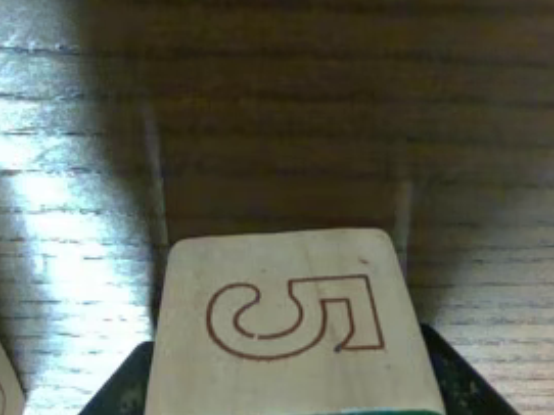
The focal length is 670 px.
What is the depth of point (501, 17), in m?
0.077
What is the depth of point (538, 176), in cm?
8.7
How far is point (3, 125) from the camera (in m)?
0.081
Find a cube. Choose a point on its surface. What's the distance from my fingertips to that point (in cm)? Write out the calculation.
Where the fingertips would meet: at (268, 393), depth ≈ 9.5 cm
Cube: at (291, 405), depth ≈ 7.2 cm
Forward = object depth - fingertip depth = 7.2 - 9.5 = -2.3 cm
Right of the fingertips ≈ 0.3 cm
Down from the fingertips ≈ -0.7 cm
Straight-line distance = √(forward² + right² + down²) = √((-2.3)² + 0.3² + (-0.7)²) = 2.4 cm
